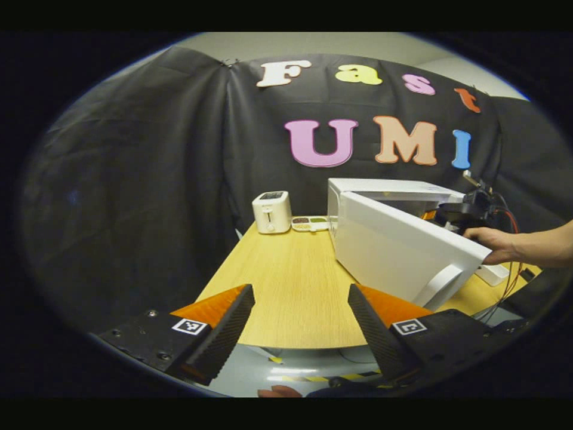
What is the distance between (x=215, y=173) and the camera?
0.771m

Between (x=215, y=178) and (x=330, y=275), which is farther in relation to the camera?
(x=215, y=178)

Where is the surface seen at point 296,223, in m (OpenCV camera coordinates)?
(0.042, 0.039, 0.808)

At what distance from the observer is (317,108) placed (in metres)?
0.686

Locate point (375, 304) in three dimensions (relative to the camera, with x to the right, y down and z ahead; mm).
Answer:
(55, 64, 98)

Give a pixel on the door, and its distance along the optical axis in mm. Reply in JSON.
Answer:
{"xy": [397, 251], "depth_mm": 246}

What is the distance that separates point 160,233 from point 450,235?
2.301 feet

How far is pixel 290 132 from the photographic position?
75.0 centimetres

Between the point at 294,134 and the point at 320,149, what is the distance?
0.443ft

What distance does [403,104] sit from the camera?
60.5 centimetres

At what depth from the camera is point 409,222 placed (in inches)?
8.55

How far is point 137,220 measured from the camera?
0.431m

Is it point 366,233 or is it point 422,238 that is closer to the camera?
point 422,238

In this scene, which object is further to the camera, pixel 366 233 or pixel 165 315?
pixel 366 233

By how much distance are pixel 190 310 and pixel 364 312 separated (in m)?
0.106

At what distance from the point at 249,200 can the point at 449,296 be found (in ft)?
2.771

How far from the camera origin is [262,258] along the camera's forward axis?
0.541m

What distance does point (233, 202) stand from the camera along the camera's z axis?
2.945 ft
